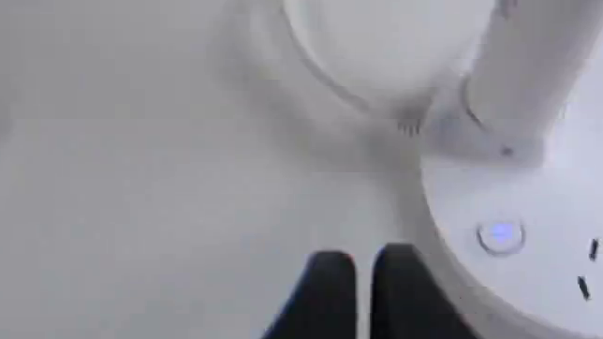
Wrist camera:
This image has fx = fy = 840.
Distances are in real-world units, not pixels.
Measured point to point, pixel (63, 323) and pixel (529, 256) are 20 centimeters apart.
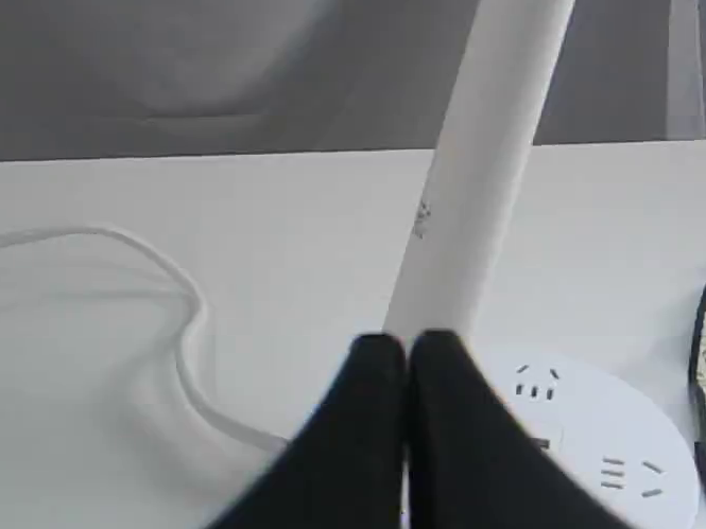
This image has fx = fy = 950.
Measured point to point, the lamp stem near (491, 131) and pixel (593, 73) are 111 centimeters apart.
